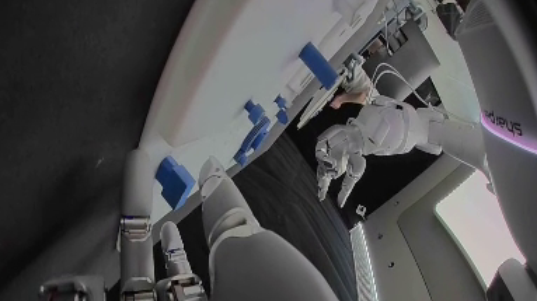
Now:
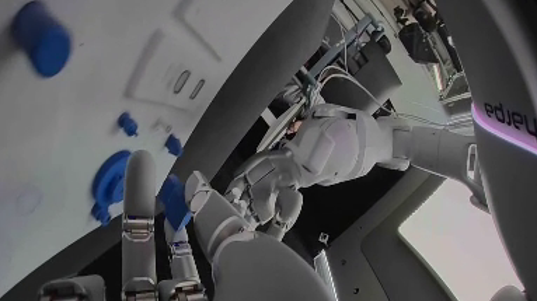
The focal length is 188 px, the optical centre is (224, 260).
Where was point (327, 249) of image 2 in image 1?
[364, 222]
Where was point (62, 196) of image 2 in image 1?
[232, 148]
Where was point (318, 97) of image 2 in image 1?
[362, 74]
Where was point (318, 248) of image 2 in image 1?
[355, 220]
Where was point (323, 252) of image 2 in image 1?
[359, 225]
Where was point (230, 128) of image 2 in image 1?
[298, 106]
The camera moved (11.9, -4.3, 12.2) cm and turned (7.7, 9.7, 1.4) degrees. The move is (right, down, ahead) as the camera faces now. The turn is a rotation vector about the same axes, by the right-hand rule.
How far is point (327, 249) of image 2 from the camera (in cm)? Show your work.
In image 1: (364, 222)
Lens distortion: too large to triangulate
Estimated depth ~ 303.7 cm
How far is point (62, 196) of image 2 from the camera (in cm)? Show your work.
In image 1: (232, 148)
Lens distortion: too large to triangulate
Estimated depth ~ 13.5 cm
